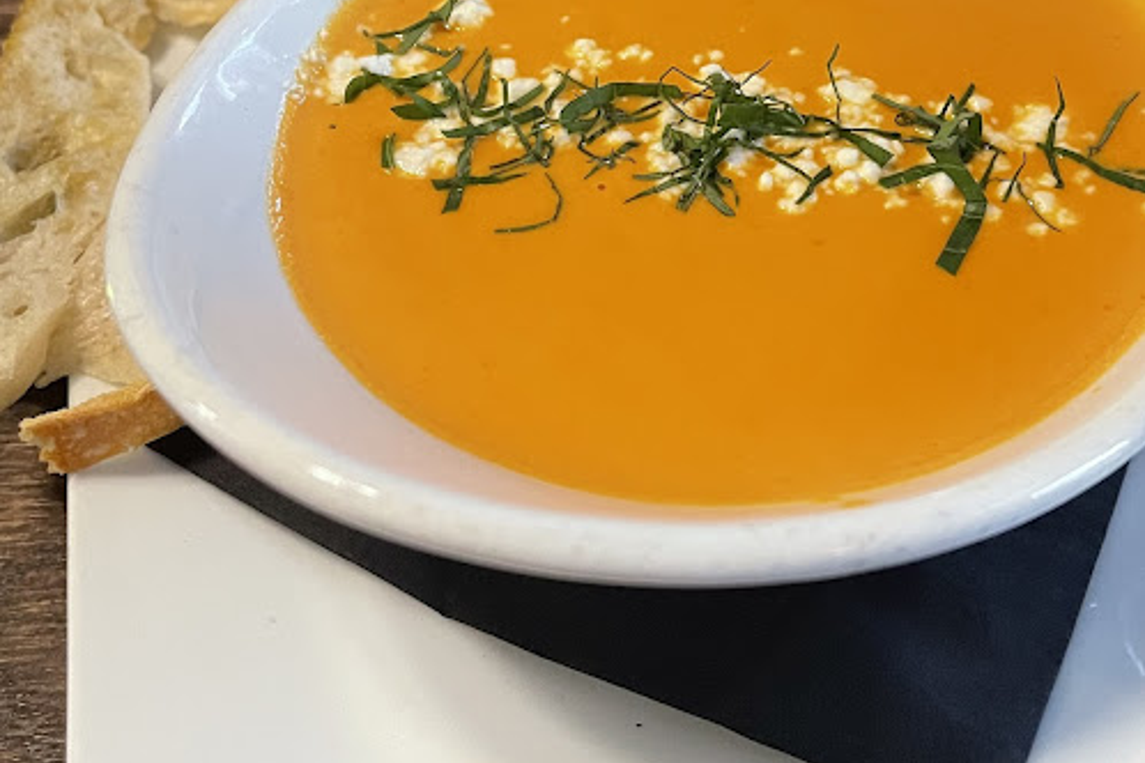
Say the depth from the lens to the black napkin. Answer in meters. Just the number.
0.309

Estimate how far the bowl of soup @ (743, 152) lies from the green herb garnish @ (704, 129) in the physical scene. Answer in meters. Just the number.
0.009

